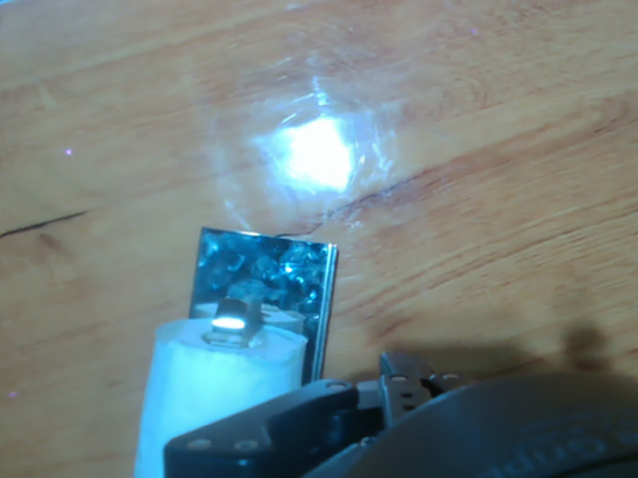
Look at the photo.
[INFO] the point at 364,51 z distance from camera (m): 0.43
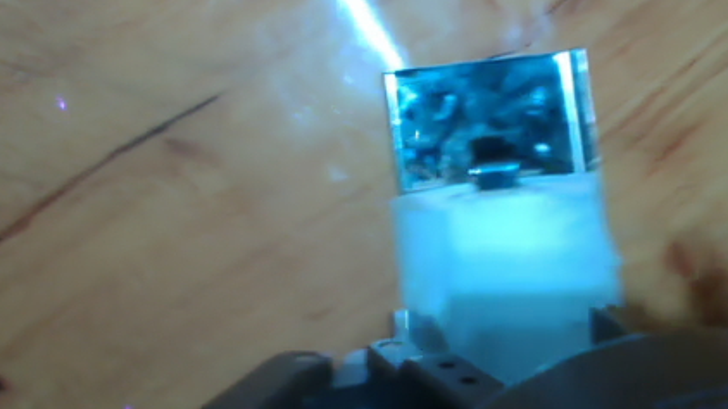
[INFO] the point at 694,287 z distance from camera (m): 0.41
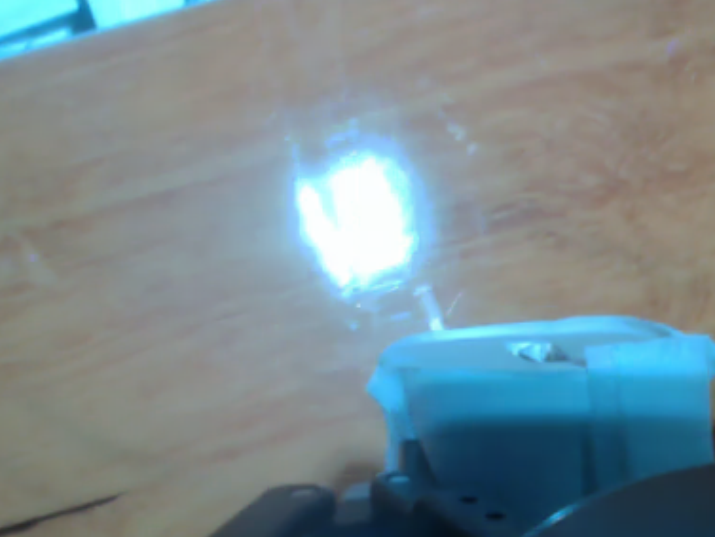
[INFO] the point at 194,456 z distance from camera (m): 0.32
